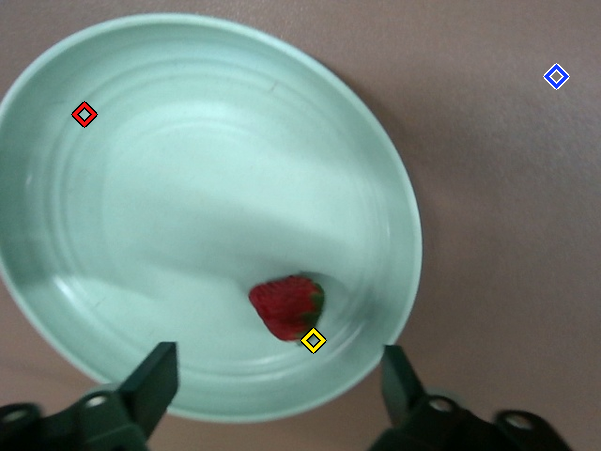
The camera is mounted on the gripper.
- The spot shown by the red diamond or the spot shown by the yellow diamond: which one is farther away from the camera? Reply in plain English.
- The spot shown by the yellow diamond is the more distant one.
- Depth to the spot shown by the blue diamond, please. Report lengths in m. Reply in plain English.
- 0.147 meters, roughly.
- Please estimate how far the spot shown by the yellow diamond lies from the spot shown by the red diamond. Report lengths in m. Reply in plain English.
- About 0.154 meters apart.
